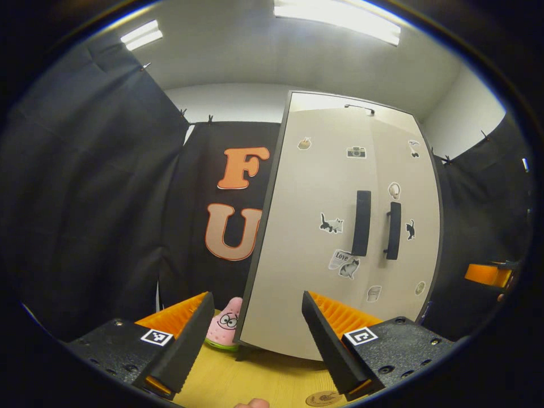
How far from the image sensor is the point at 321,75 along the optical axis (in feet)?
4.273

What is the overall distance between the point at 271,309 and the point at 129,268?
0.717m

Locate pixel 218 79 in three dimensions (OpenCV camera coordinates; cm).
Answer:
(-56.5, -159.3, 150.9)

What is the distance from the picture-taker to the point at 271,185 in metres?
0.469

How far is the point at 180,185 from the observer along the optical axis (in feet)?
3.137

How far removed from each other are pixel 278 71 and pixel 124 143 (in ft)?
5.323

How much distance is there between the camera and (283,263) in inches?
16.25

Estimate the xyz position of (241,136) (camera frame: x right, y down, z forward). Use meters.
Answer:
(-0.185, -0.472, 1.037)

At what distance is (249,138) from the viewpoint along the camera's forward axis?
1.025 metres

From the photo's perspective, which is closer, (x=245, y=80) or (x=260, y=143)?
(x=260, y=143)

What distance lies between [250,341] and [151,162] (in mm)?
993

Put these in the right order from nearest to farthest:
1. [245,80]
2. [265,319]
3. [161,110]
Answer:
[265,319], [161,110], [245,80]

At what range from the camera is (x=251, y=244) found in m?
0.891

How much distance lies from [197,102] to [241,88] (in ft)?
1.546

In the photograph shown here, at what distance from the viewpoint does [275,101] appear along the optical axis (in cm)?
141.4

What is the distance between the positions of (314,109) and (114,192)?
86.5 centimetres

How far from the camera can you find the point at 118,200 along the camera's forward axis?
57.4cm

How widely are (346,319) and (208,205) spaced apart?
951 mm

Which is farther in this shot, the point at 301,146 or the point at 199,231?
the point at 199,231

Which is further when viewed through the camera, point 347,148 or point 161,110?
point 161,110

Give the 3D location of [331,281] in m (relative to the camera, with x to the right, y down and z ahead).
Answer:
(0.145, 0.209, 0.379)

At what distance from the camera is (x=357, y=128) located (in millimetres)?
494

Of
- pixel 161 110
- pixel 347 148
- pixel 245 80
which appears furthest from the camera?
pixel 245 80
